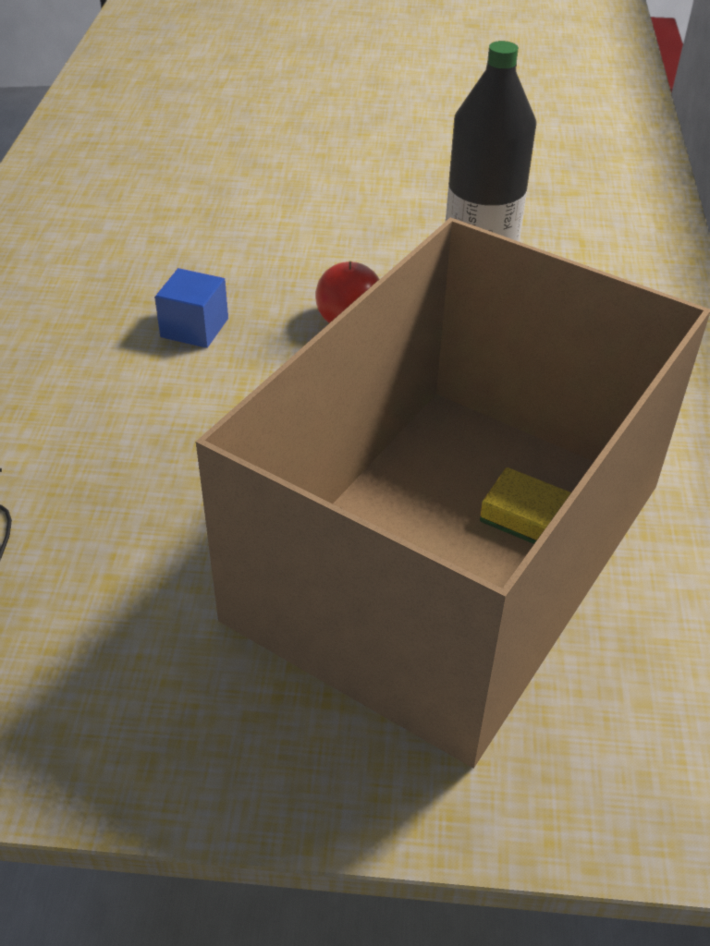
What's the z-distance of the block at (191, 308) from the camera? In millimetres, please. Roughly is fine. Number only.
1182
What's the z-distance of the bottle at (493, 148) from the camera? In millimetres, please. Roughly is fine. Number only.
1106
What's the z-distance of the point at (536, 707) from the camera? In millimetres, please. Roughly is fine. Number only.
885
What's the z-distance of the sponge at (521, 504) from the camera? In millimetres, please. Roughly is fine. Number only.
1006
What's the z-distance of the point at (104, 864) from the camera? In millimetres, please. Roughly is fine. Number only.
801
What's the z-distance of the point at (165, 309) from the camera? In millimetres, please. Roughly is fine. Number only.
1196
Which is the closer of the two, the point at (188, 240) or the point at (442, 270)?
point at (442, 270)
